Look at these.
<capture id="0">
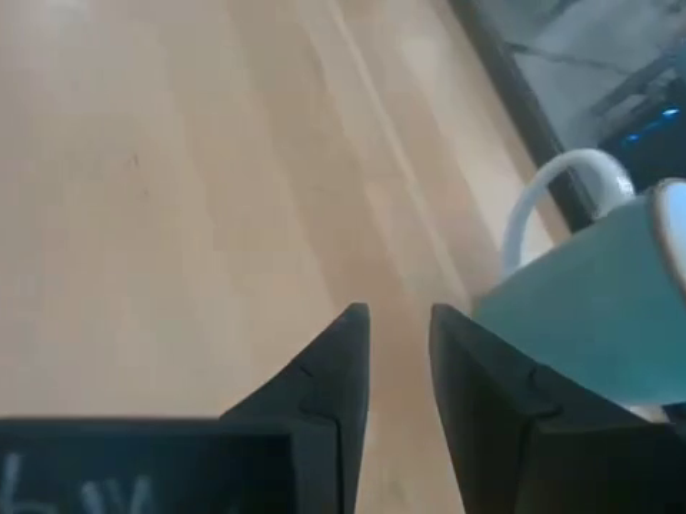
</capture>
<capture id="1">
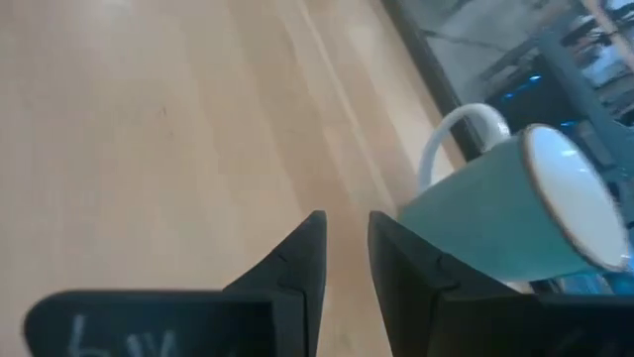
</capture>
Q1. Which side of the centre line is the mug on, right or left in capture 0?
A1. right

